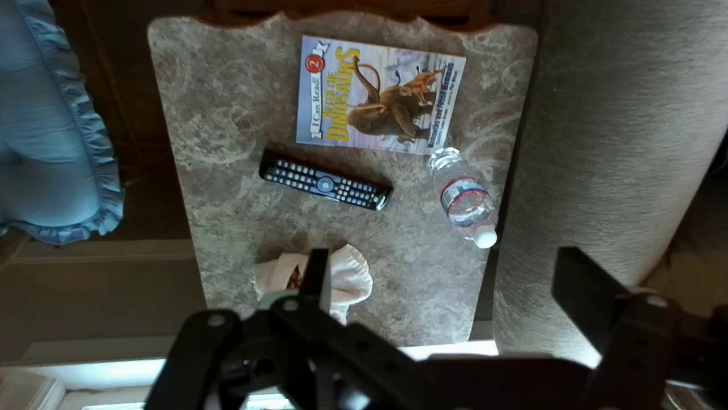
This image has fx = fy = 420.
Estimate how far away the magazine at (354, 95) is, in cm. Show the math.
Actual size ~ 22.5 cm
Endpoints: (299, 88), (452, 108)
Size in pixels = sqrt((452 - 299)**2 + (108 - 88)**2) = 154 px
Depth = focal length * actual size / size in pixels = 420 * 22.5 / 154 = 61.4 cm
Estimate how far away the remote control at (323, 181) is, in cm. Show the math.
Actual size ~ 20.8 cm
Endpoints: (260, 163), (387, 201)
Size in pixels = sqrt((387 - 260)**2 + (201 - 163)**2) = 133 px
Depth = focal length * actual size / size in pixels = 420 * 20.8 / 133 = 65.7 cm
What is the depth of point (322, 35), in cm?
56.1
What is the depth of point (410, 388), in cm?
7.6
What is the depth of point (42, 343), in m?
1.060
